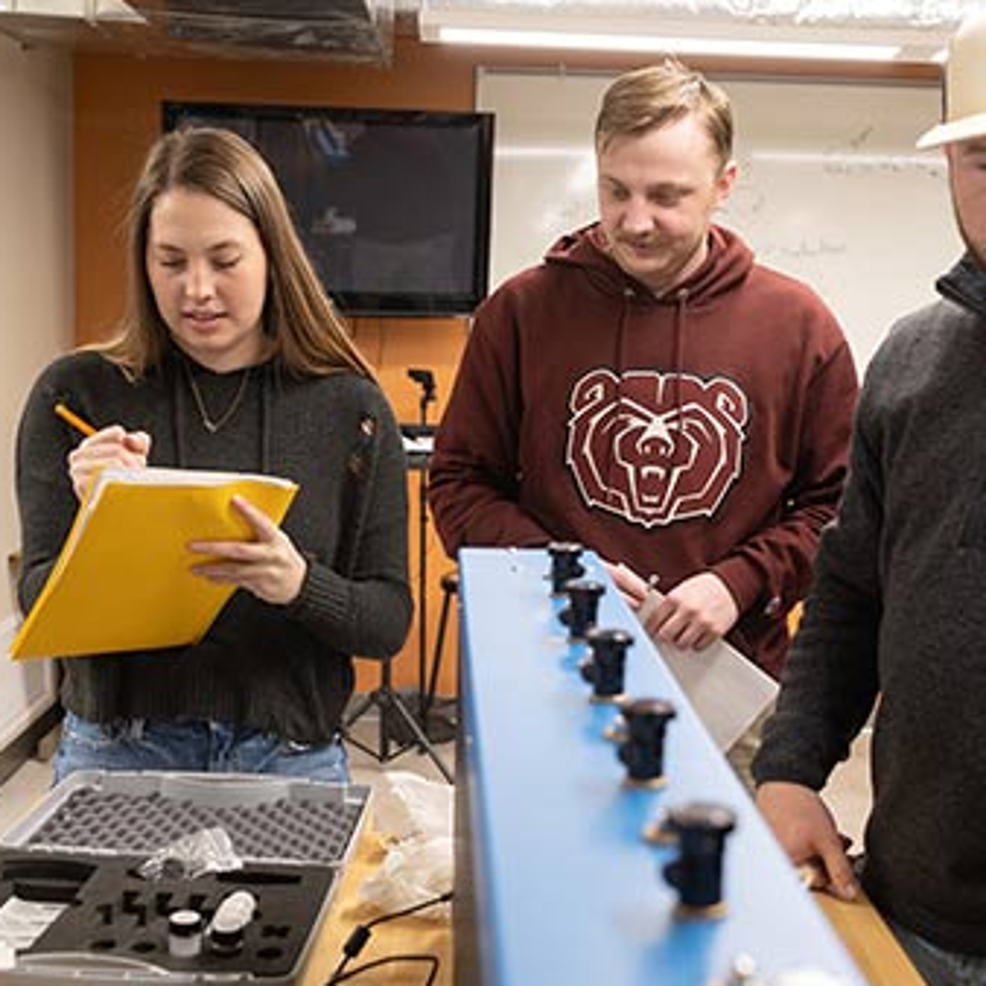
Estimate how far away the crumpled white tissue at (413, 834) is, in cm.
143.1
